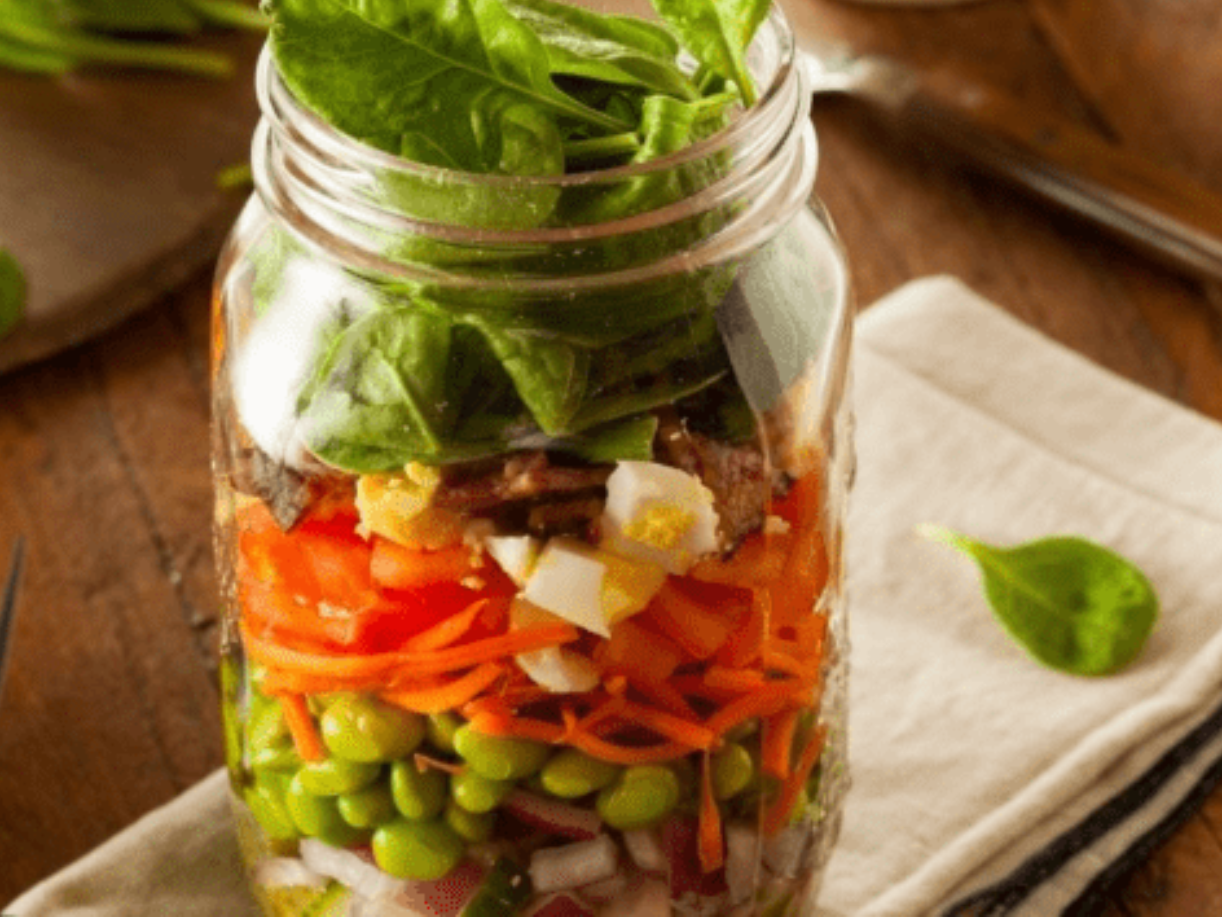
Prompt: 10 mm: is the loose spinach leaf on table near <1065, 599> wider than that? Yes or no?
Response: yes

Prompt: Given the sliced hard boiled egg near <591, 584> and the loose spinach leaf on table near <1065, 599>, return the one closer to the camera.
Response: the sliced hard boiled egg

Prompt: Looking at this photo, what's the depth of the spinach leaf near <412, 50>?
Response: 49.9 cm

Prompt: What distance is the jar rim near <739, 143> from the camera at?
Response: 49.5 cm

